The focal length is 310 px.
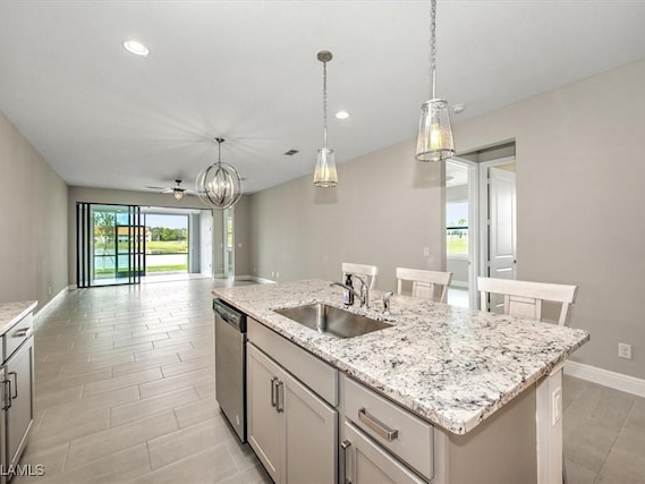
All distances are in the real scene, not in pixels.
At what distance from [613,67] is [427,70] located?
1536 mm

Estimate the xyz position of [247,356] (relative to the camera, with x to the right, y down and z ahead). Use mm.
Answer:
(-446, 687, 1839)

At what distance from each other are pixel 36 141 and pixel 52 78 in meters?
2.29

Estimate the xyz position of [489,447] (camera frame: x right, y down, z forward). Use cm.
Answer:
(51, 62, 92)

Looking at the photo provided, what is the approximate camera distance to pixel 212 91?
292 centimetres

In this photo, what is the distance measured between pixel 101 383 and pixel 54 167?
501cm

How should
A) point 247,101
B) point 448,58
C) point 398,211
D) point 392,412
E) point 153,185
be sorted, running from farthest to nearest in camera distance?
1. point 153,185
2. point 398,211
3. point 247,101
4. point 448,58
5. point 392,412

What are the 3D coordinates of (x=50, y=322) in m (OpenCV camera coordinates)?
(-4.15, 1.23, 4.75)

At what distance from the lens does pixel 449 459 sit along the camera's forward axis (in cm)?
78

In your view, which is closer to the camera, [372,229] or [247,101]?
[247,101]

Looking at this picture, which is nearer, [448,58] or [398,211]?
[448,58]

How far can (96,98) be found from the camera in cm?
304

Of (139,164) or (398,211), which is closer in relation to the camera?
(398,211)

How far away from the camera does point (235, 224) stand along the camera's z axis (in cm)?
951

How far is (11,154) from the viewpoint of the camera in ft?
11.8

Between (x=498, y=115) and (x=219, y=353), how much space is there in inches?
142

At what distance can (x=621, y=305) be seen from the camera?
8.17ft

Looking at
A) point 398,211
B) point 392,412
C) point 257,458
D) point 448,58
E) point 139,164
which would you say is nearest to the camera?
point 392,412

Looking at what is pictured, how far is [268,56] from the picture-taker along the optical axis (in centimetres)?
236

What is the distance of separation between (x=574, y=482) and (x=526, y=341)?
114 cm

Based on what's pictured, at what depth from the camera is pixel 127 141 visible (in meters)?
4.37

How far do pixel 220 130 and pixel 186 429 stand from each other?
3321 millimetres

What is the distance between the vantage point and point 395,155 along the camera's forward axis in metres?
4.55
